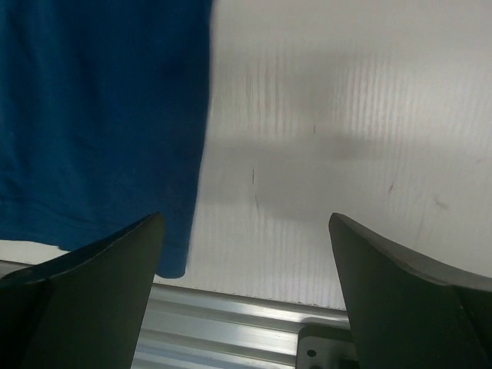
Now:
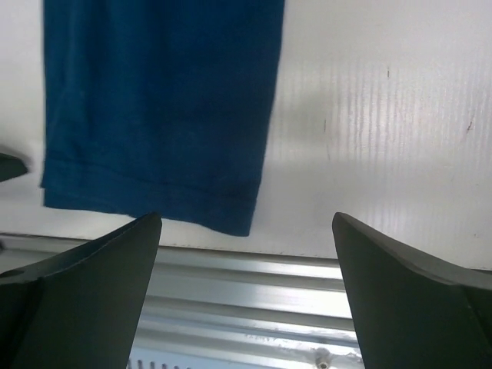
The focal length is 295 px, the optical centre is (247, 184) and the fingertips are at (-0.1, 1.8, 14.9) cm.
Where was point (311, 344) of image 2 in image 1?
out of view
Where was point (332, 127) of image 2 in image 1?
[260, 177]
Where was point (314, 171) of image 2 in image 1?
[242, 219]
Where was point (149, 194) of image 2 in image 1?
[87, 231]
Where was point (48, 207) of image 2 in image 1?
out of view
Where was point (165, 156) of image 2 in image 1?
[101, 197]
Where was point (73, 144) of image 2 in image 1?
[7, 183]
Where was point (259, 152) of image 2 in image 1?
[191, 198]
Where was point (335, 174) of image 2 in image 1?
[263, 222]
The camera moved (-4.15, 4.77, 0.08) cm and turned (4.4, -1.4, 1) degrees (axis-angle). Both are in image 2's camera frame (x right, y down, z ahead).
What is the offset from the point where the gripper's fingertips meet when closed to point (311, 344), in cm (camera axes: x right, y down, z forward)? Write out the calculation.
Match in image 1: out of view, so can't triangulate
Depth ~ 21.8 cm
Right of the camera ~ 4.8 cm
Down from the camera ~ 12.0 cm
From the fingertips = (right, down, depth) - fingertips = (4.8, 12.0, 21.8) - (-0.1, 1.8, 14.9) = (4.9, 10.2, 6.9) cm
Between the fingers? no
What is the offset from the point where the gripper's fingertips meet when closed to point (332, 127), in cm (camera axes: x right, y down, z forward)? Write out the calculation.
Match in image 1: (260, 177)
Lens distortion: small
Without the rotation = (260, 177) rotated by (-4.4, 1.4, -1) degrees = (267, 199)
Parallax in y = 199 - 127 = 72 px
Pixels from centre = 199 - 184 = 15 px
Depth = (focal length * move down - pixels from centre * move ahead) / parallax = (295 * 4.77 - 15 * 0.08) / 72 = (1407.15 - 1.2) / 72 = 1405.95 / 72 = 19.5 cm
Right of the camera = (x - centre x) * depth / focal length = (332 - 247) * 19.5 / 295 = 5.6 cm
Down from the camera = (y - centre y) * depth / focal length = (127 - 184) * 19.5 / 295 = -3.8 cm
From the fingertips = (right, down, depth) - fingertips = (5.6, -3.8, 19.5) - (-0.1, 1.8, 14.9) = (5.7, -5.6, 4.6) cm
Between the fingers? no
